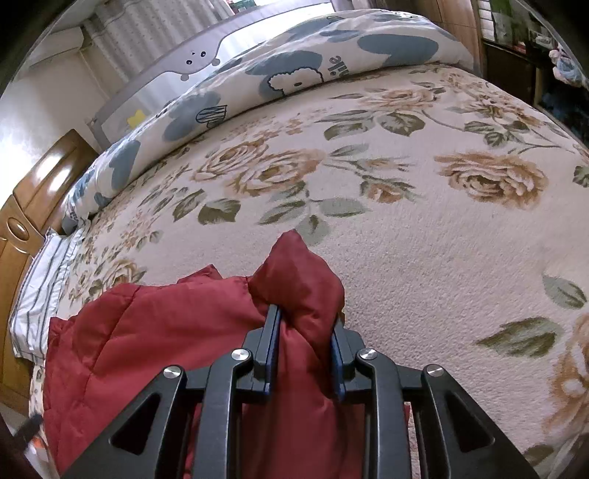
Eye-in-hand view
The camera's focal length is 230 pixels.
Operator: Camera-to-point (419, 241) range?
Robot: 178mm
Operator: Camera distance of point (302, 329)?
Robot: 96mm
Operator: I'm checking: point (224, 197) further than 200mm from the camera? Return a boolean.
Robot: true
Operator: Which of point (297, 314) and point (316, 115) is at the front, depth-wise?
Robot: point (297, 314)
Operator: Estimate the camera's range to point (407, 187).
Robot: 216mm
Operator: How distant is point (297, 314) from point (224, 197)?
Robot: 267mm
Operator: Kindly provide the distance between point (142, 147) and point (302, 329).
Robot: 781mm
